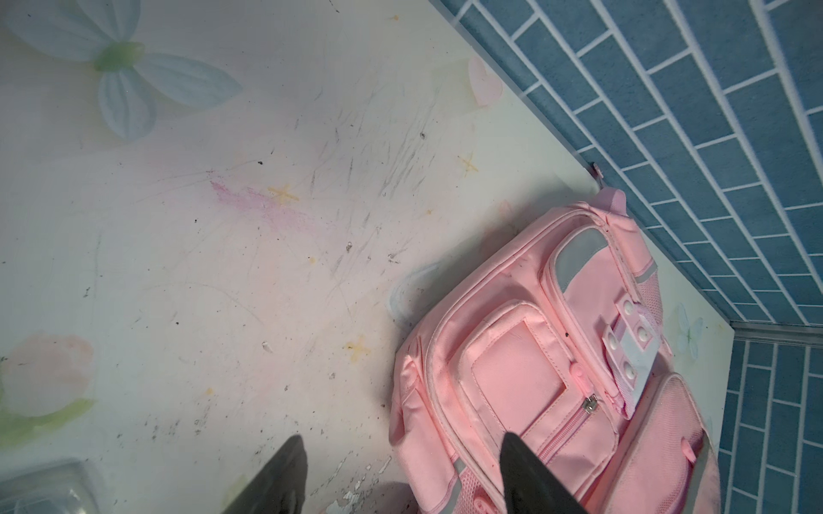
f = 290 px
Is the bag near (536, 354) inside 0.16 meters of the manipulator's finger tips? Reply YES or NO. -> NO
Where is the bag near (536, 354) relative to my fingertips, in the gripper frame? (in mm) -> The gripper should go 128 millimeters right, 89 millimeters down and 146 millimeters forward.
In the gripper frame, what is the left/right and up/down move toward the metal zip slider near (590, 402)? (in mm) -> Move 177 millimeters right and 124 millimeters down.
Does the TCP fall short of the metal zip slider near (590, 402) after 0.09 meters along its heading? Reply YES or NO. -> YES
